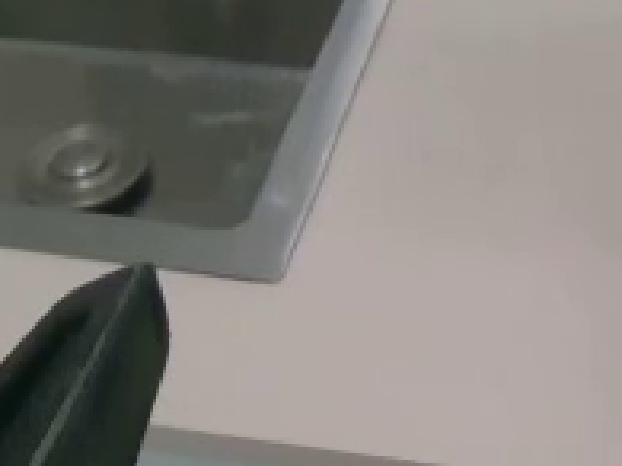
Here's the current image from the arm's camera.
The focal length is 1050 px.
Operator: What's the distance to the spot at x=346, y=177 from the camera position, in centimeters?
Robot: Close to 44 centimeters.
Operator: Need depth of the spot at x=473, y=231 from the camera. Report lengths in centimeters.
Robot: Depth: 41 centimeters.
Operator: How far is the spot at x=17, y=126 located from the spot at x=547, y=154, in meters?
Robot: About 0.39 meters.
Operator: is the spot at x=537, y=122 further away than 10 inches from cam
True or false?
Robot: true
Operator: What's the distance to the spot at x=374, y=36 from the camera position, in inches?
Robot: About 20 inches.
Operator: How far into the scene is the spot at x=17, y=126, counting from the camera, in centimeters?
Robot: Depth: 71 centimeters.
